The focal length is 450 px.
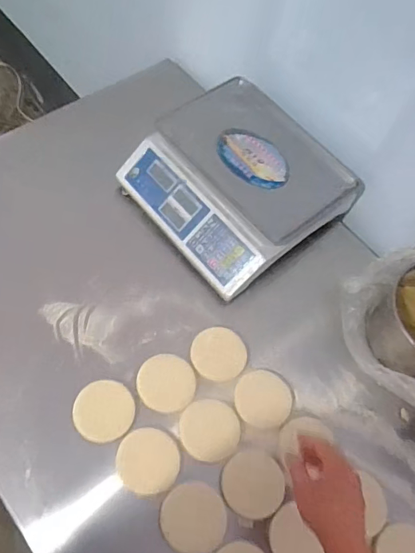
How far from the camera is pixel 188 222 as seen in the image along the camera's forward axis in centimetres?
83.4

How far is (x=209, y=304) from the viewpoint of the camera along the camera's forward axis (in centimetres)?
82.7

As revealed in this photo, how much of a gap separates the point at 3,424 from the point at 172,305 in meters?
0.35

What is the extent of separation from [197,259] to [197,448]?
33.1cm

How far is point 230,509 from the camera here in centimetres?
66.7

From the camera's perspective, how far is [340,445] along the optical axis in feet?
2.43

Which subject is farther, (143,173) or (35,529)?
(143,173)

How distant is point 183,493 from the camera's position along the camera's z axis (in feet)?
2.17

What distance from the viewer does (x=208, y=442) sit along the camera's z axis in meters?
0.69

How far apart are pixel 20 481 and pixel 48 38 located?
1849 millimetres

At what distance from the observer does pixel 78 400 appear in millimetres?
697

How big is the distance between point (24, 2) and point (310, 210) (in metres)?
1.70

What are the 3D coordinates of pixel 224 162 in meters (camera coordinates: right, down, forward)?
(0.027, -0.211, 0.861)

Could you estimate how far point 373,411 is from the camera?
2.579 feet

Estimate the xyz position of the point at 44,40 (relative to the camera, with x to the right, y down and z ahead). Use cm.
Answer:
(-69.2, -99.1, 189.1)

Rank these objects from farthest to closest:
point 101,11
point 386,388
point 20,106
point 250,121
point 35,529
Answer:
point 20,106
point 101,11
point 250,121
point 386,388
point 35,529

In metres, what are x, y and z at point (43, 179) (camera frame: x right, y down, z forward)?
(-0.364, -0.215, 0.975)

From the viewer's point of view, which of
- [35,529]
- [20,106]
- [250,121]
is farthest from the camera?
[20,106]

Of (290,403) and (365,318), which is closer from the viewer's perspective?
(290,403)

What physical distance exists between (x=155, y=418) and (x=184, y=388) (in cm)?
6.9

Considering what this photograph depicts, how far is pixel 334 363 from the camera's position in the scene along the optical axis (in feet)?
2.66

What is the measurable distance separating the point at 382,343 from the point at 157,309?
39.8 cm

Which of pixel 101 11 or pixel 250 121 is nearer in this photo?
pixel 250 121
